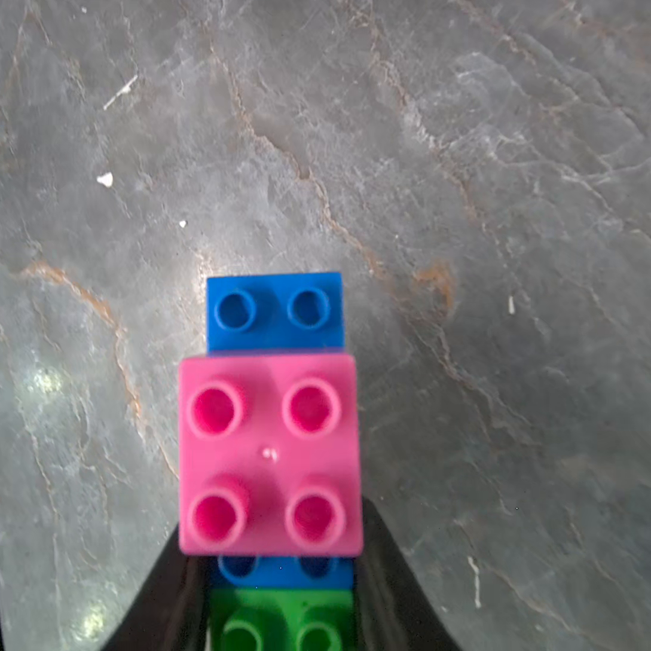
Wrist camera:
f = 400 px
the pink lego brick @ (269, 410) physical width - 31 millimeters.
3D distance between the blue square brick @ (265, 311) and the pink lego brick @ (269, 410) - 25 millimeters.
the blue square brick @ (265, 311) camera range - 90 millimeters.
